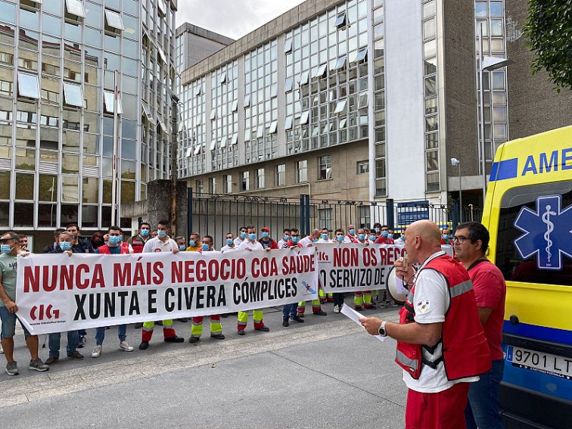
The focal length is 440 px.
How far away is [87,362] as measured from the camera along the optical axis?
635cm

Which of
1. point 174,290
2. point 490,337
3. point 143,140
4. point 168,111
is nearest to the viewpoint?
point 490,337

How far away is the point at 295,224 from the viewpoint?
14.4 m

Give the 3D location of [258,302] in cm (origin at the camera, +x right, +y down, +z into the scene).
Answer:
(-53, 167, 827)

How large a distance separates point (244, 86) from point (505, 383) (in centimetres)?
4411

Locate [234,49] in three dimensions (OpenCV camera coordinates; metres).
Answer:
(-5.33, -17.20, 45.38)

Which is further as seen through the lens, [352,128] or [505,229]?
[352,128]

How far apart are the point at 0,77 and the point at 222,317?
17.3m

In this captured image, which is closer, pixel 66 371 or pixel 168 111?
pixel 66 371

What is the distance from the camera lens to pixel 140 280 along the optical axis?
7.09 metres

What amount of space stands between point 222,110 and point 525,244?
4675 cm

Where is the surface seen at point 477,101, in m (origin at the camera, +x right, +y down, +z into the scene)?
(13.24, -7.81, 30.14)

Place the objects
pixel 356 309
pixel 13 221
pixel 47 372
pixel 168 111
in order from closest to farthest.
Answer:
pixel 47 372 → pixel 356 309 → pixel 13 221 → pixel 168 111

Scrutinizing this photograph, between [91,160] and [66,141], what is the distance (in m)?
1.42

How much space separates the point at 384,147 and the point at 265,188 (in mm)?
14579

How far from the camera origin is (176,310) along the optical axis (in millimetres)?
7316

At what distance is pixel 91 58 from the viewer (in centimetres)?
2242

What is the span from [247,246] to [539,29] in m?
7.61

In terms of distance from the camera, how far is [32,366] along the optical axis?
5953mm

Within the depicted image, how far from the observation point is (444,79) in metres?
27.8

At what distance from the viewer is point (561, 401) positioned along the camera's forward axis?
2830 mm

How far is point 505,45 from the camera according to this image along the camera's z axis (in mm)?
30422

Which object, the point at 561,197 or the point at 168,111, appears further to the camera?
the point at 168,111
